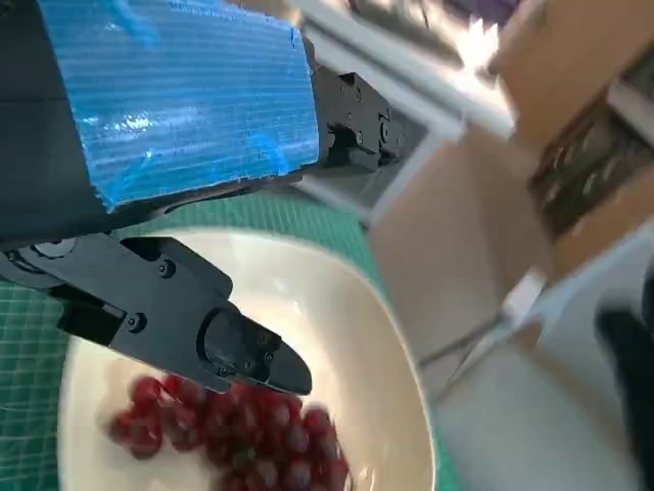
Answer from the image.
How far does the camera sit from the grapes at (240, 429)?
The grapes at (240, 429) sits about 239 millimetres away.
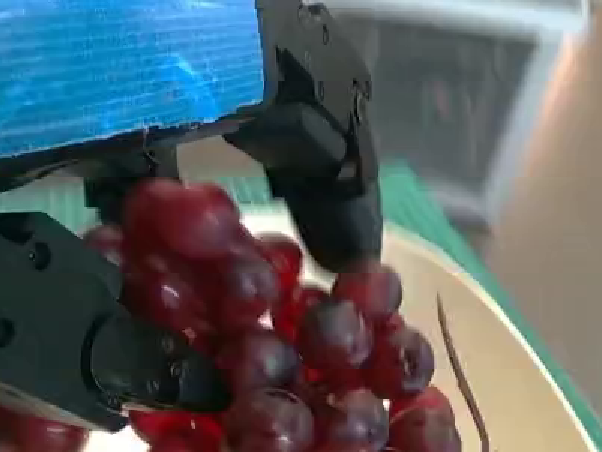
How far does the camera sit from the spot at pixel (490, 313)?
The spot at pixel (490, 313) sits about 267 millimetres away.
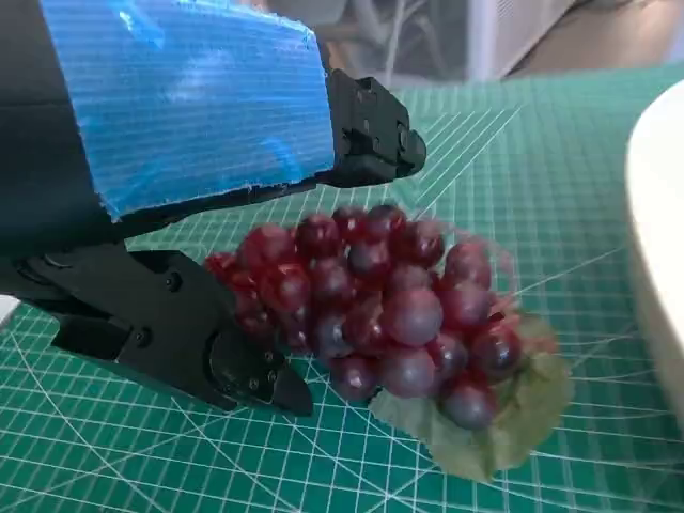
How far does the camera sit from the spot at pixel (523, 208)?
The spot at pixel (523, 208) sits about 218 millimetres away.
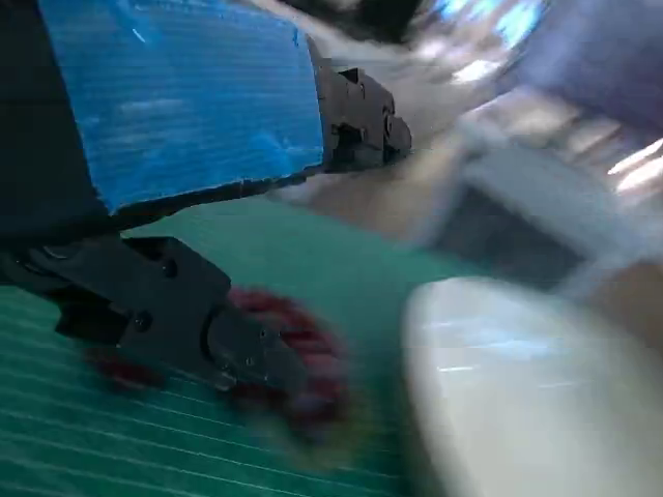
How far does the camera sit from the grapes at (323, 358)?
The grapes at (323, 358) sits about 238 millimetres away.
